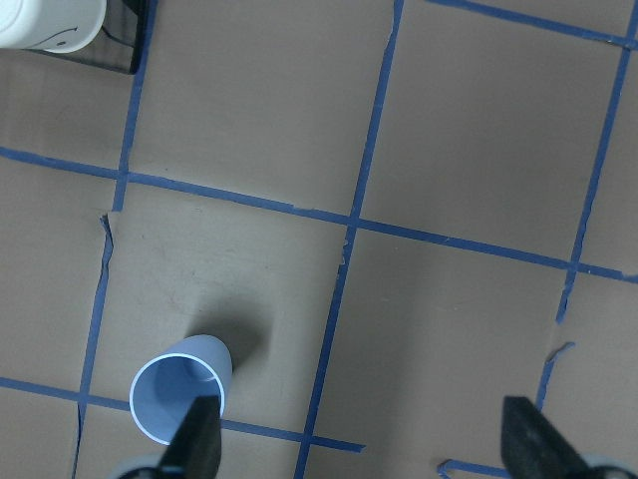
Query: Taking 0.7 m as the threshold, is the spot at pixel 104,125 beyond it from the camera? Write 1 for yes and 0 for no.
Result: 0
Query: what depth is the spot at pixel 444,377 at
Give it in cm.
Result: 49.6 cm
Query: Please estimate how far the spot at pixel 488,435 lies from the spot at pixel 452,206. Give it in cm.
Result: 25.3 cm
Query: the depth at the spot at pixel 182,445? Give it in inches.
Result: 4.5 in
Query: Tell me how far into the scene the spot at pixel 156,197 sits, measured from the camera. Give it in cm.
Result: 47.1 cm
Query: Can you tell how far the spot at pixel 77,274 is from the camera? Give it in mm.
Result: 474 mm
